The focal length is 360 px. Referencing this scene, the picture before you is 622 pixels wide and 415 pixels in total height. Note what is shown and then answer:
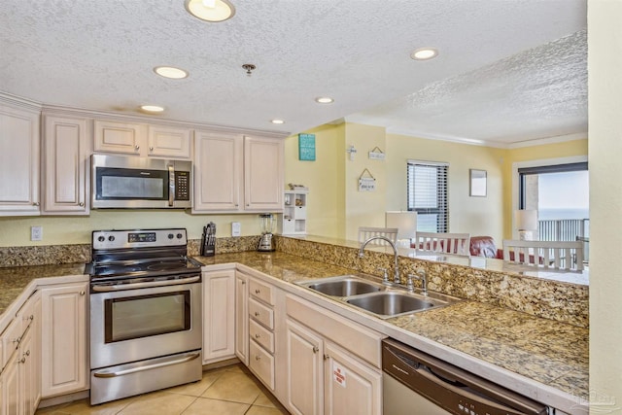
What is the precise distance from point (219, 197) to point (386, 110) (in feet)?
7.25

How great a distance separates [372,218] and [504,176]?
352 centimetres

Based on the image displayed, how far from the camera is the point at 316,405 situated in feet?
6.21

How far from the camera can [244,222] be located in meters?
3.74

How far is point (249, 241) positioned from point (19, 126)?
207 cm

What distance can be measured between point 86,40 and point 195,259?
1999 mm

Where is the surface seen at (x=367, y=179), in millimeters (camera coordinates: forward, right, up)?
(4586, 728, 361)

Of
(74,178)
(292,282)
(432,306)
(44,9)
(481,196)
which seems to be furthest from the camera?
(481,196)

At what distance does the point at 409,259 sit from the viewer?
7.04ft

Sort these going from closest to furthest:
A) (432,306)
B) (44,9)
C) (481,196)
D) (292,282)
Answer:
(44,9), (432,306), (292,282), (481,196)

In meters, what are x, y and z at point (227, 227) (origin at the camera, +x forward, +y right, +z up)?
(3.65, -0.85, -0.21)

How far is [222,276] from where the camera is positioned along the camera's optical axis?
9.68ft

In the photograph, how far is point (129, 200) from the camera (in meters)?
2.86

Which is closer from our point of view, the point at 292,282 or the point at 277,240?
the point at 292,282

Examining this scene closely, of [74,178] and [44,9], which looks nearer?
[44,9]

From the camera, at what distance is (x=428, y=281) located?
2.01 metres

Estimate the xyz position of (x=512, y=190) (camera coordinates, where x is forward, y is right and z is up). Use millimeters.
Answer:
(6559, 3692, 302)

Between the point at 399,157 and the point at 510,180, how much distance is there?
2.69 meters

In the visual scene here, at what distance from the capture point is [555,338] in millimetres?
1304

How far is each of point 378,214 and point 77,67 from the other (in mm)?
3655

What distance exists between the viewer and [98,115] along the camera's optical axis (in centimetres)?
278

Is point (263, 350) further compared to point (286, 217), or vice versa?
point (286, 217)

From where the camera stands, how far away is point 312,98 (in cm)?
249
